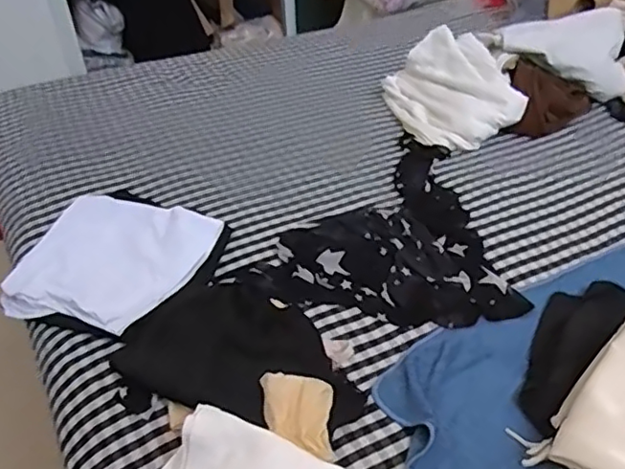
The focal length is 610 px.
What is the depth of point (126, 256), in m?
0.917
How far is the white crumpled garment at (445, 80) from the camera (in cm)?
129.5
